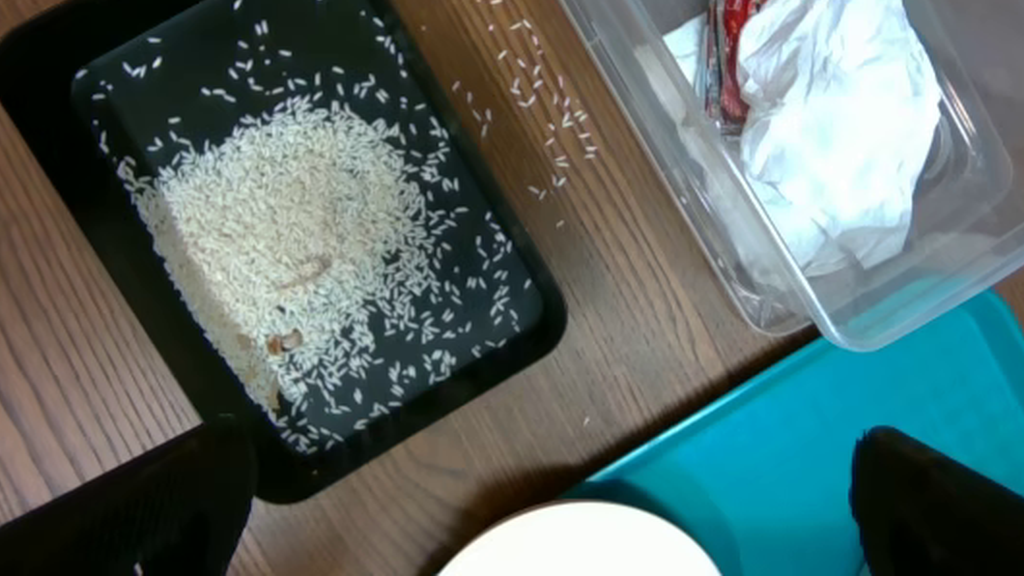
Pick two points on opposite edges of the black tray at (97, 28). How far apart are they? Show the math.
Actual size ≈ 19.4 cm
Edge pixels: (120, 288), (443, 97)
Size in the image = sqrt((443 - 120)^2 + (288 - 97)^2) = 375 px
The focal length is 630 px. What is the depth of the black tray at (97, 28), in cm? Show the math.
Distance = focal length * actual size / size in the image = 630 * 19.4 / 375 = 32.6 cm
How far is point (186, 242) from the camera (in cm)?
34.1
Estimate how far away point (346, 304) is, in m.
0.349
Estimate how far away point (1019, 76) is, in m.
0.328
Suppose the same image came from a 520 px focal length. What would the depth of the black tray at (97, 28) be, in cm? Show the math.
Distance = focal length * actual size / size in the image = 520 * 19.4 / 375 = 26.9 cm
